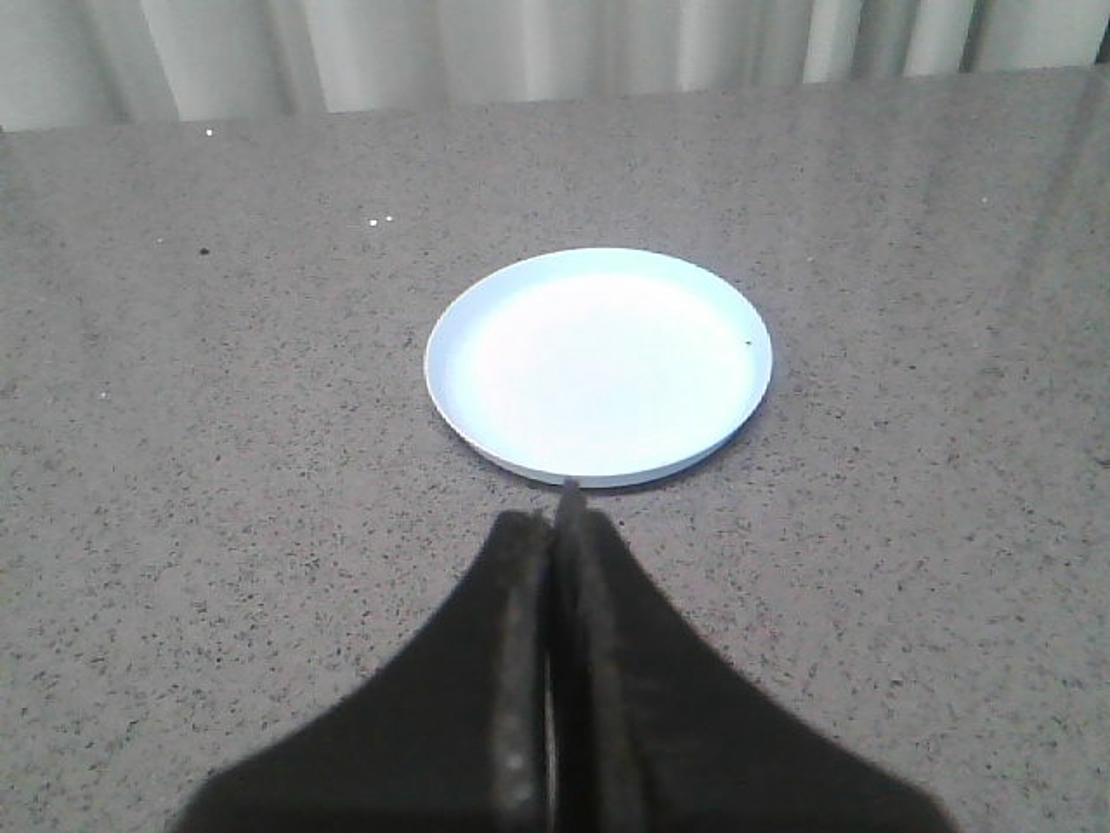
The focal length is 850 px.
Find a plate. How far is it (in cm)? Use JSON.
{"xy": [602, 368], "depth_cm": 46.6}
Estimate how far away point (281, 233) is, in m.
0.589
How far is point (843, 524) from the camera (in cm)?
37.9
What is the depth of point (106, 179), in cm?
66.0
